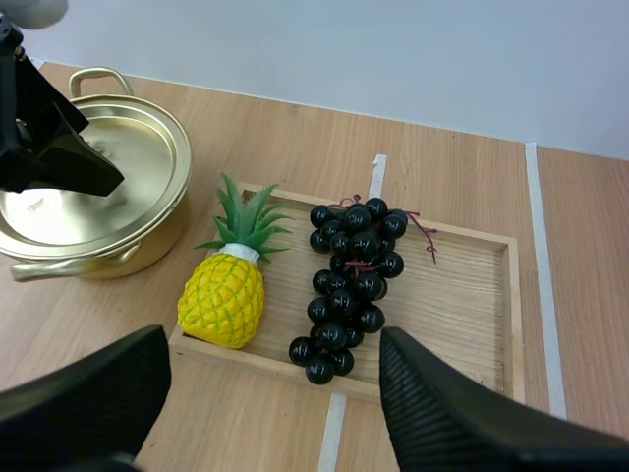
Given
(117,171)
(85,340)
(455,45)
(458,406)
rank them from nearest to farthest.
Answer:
1. (458,406)
2. (117,171)
3. (85,340)
4. (455,45)

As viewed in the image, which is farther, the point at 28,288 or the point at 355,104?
the point at 355,104

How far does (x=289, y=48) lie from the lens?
0.397 meters

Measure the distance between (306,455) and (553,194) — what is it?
1.140 feet

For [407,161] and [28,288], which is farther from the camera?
[407,161]

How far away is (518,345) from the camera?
11.36 inches

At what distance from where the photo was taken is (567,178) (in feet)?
1.331

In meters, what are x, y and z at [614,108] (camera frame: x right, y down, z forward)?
(0.294, -0.130, 0.375)

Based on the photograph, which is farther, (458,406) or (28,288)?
(28,288)

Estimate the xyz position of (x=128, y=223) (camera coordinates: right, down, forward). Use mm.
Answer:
(-142, -12, 282)

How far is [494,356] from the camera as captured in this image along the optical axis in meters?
0.300

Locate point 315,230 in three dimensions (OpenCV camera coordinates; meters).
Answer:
(-0.003, -0.008, 0.335)

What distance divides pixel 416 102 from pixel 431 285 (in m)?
0.212

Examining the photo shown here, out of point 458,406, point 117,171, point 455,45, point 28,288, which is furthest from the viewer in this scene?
point 455,45

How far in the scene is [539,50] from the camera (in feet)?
1.126

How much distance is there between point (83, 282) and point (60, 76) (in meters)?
0.304

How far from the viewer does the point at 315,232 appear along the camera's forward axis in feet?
1.092

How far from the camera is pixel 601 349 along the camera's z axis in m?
0.312

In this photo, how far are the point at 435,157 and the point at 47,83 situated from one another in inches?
13.89

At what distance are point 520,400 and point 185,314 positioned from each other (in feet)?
0.796

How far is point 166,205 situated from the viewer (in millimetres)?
288

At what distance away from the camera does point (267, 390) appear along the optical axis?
291 mm

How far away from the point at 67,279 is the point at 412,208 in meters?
0.326
